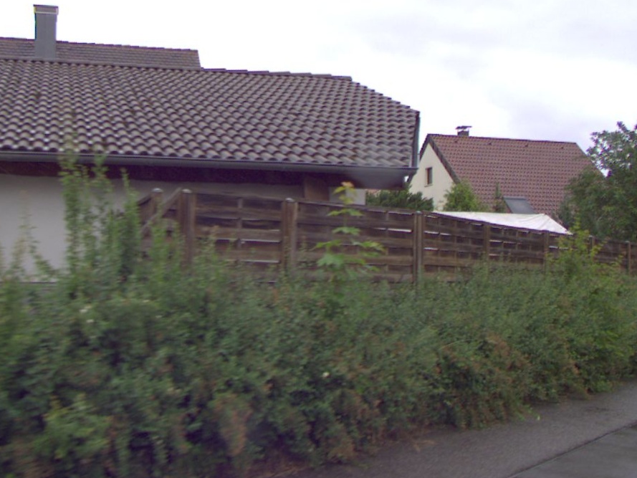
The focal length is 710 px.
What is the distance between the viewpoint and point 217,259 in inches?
190

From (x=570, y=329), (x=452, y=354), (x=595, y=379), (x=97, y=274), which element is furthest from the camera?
(x=595, y=379)

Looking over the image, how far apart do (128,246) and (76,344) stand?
1313mm

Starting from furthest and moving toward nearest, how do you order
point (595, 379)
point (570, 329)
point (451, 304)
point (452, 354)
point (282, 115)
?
point (282, 115) → point (595, 379) → point (570, 329) → point (451, 304) → point (452, 354)

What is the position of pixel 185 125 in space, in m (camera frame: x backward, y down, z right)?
(-8.16, -1.27, -1.55)

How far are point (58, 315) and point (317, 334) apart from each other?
78.3 inches

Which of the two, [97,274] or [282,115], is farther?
[282,115]

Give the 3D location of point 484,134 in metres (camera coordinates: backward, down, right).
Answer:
(-41.61, -5.50, 8.78)

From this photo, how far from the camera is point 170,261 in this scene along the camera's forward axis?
16.1 ft

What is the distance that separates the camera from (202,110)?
9.05 metres

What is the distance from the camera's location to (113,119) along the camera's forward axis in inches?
319

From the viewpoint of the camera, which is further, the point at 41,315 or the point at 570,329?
the point at 570,329

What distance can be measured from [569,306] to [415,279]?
1.87m

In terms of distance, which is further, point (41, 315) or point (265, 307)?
point (265, 307)

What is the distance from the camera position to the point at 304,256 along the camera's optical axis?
19.8 feet

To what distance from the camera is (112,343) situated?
13.6ft

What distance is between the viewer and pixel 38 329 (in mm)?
3762

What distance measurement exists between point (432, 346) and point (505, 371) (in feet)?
2.71

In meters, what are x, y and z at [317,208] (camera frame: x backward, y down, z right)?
(-6.66, -0.27, -0.03)

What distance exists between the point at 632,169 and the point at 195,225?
15.2 metres

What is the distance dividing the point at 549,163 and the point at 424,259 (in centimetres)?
3491

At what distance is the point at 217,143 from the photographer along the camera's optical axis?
7.51 metres

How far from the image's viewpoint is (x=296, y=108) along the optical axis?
388 inches
